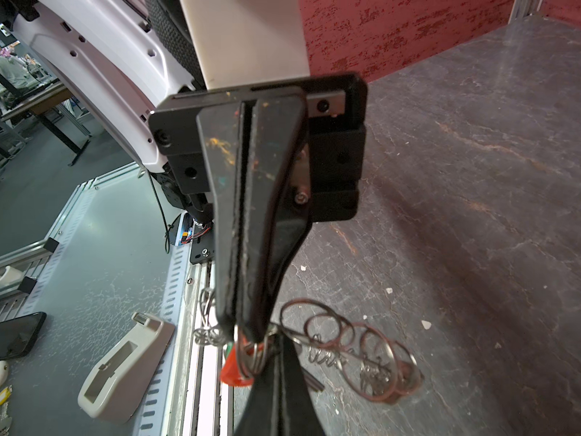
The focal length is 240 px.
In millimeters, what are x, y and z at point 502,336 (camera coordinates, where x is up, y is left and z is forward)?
(-108, -207, 259)

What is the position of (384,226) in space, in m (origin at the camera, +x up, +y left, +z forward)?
(-0.011, -0.134, 0.365)

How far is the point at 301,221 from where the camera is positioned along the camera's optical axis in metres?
0.118

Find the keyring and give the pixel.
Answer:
[345,347]

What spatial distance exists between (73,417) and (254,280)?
1.524 ft

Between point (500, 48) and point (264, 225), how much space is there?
2.303ft

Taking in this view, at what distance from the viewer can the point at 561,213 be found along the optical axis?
12.12 inches

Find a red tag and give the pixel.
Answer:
(232, 369)

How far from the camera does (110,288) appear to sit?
1.486 ft

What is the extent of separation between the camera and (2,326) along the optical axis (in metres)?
0.469

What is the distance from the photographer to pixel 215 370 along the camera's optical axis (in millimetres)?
317

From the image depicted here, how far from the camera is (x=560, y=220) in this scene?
0.997ft

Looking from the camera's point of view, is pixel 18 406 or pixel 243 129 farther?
pixel 18 406

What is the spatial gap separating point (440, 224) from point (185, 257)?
0.412 meters

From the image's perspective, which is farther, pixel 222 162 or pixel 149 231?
pixel 149 231

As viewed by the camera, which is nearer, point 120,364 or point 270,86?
point 270,86

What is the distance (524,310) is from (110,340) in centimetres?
55.3

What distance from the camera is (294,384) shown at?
0.070 metres

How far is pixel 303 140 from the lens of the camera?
0.319ft
